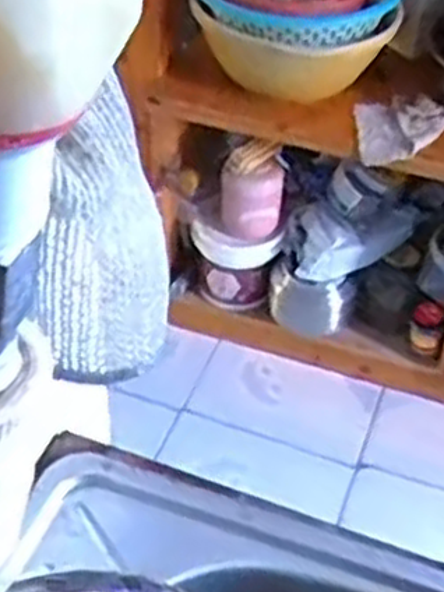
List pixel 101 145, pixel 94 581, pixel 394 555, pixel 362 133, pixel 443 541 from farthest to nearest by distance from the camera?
pixel 443 541, pixel 362 133, pixel 394 555, pixel 94 581, pixel 101 145

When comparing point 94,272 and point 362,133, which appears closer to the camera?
point 94,272

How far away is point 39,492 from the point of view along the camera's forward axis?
603 millimetres

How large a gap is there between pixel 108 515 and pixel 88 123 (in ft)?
1.292

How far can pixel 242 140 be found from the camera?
1.322 m

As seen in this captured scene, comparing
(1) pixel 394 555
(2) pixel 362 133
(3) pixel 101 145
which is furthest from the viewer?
(2) pixel 362 133

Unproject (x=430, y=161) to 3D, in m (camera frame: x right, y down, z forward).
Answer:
(0.276, -0.178, 1.212)

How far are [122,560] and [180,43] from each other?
0.847 m

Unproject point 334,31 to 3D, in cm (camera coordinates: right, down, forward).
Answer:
(14.2, -33.6, 115.4)

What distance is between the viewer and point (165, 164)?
138.2 cm

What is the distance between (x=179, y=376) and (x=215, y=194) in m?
0.303

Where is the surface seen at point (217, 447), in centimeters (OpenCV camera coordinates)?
(-0.6, 23.1, 146.8)

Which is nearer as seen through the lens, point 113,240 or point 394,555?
point 113,240

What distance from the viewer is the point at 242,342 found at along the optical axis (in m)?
1.569

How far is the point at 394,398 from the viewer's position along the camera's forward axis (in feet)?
4.994

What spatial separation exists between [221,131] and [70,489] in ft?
2.674

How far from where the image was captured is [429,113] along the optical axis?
1.249m

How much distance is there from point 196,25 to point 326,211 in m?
0.372

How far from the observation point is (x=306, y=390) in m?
1.539

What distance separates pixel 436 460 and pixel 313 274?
342 millimetres

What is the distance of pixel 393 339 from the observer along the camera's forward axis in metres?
1.515

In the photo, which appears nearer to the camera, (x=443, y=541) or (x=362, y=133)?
(x=362, y=133)

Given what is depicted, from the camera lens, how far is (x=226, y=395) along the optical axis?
4.984 ft
